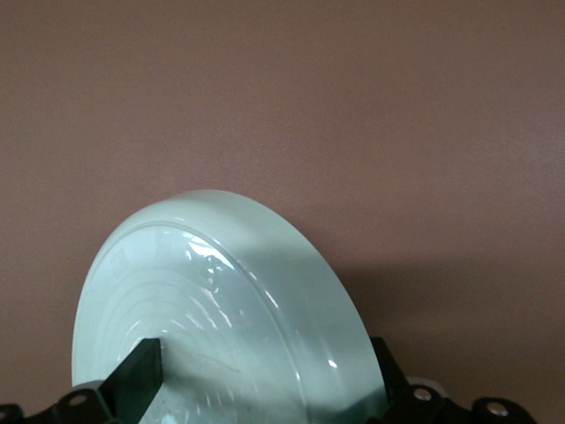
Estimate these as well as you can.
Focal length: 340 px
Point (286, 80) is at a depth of 0.217m.
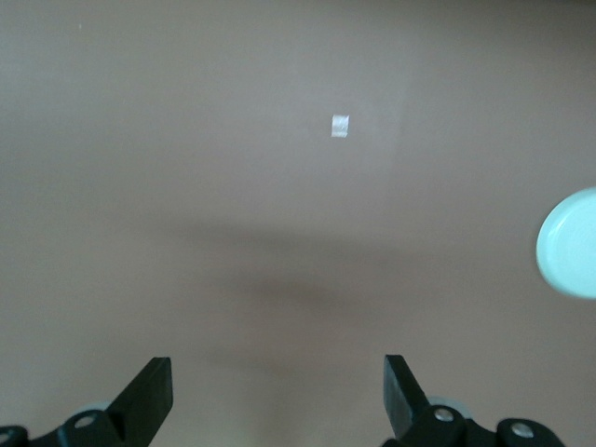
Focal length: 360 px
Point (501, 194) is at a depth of 0.561m.
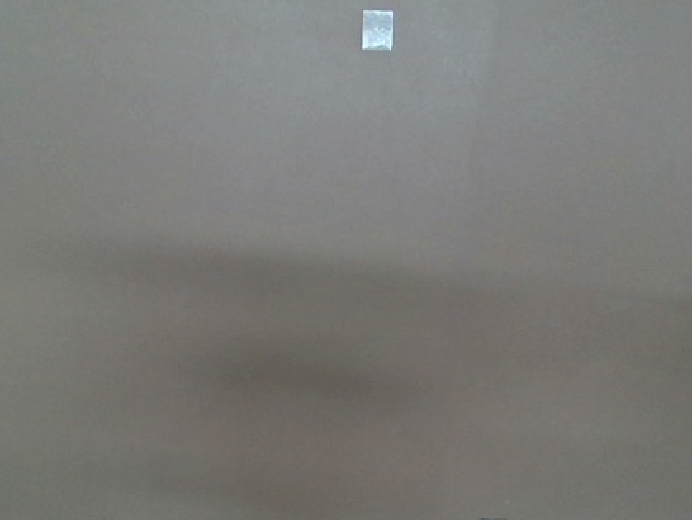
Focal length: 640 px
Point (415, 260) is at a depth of 0.552m.
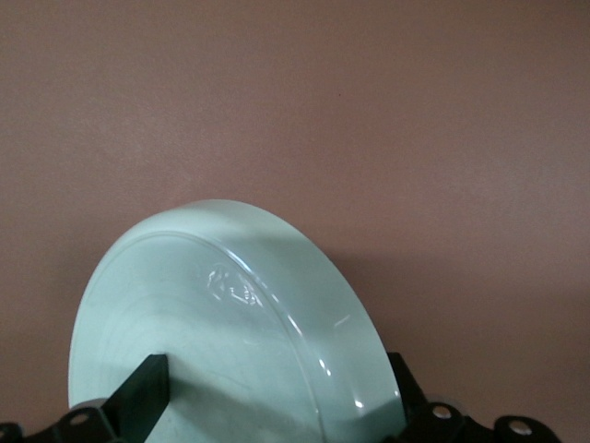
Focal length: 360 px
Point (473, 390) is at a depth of 0.261m.
